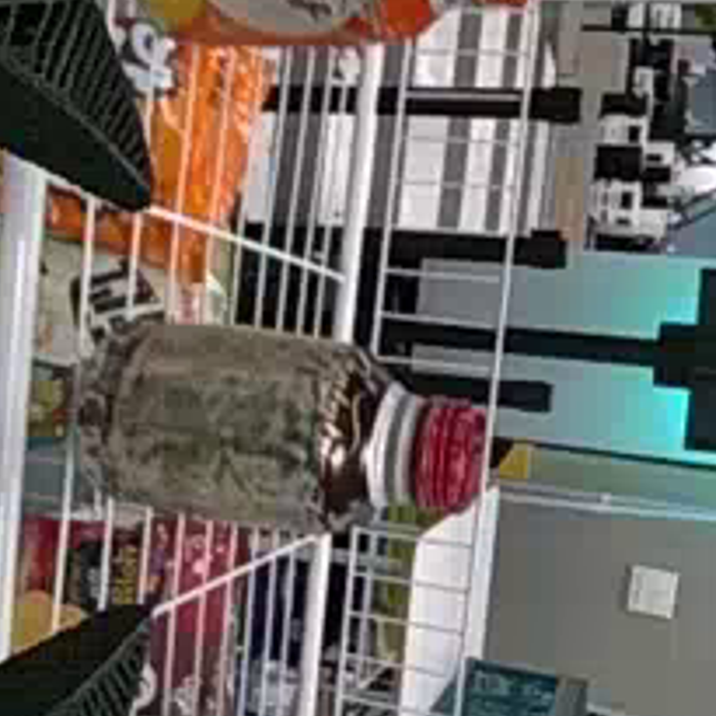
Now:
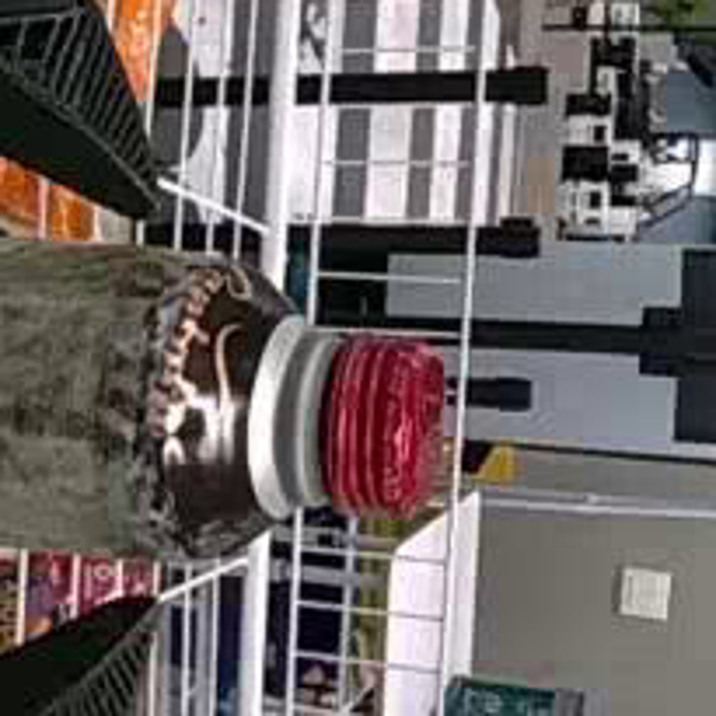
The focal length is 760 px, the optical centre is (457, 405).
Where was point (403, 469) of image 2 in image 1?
[460, 484]
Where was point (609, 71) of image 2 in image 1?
[647, 71]
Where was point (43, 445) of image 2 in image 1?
[251, 461]
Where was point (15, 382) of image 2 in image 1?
[236, 423]
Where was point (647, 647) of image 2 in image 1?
[652, 644]
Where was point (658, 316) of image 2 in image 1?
[673, 332]
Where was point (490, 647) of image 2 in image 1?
[501, 635]
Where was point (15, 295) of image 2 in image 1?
[232, 370]
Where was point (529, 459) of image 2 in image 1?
[546, 457]
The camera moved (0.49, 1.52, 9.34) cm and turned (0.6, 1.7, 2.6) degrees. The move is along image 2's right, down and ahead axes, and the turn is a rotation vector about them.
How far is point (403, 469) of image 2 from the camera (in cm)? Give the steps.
Same point in image 1: (460, 484)
Lens distortion: small
Corrected for the turn = (460, 484) rotated by (-0.6, -1.7, -2.6) degrees = (441, 492)
Disparity in x = 441 - 403 = 38 px
Pixels from centre = 441 - 457 = -16 px
Depth = (focal length * move right - pixels from centre * move ahead) / disparity = (760 * 0.49 - (-16) * 9.34) / 38 = (372.4 - (-149.44)) / 38 = 521.84 / 38 = 13.7 cm
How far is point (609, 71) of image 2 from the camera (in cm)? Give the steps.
Same point in image 1: (647, 71)
Lens distortion: small
Corrected for the turn = (647, 71) rotated by (-0.6, -1.7, -2.6) degrees = (607, 75)
Disparity in y = 75 - 71 = 4 px, too small to triangulate
Estimated depth ~ 826.6 cm
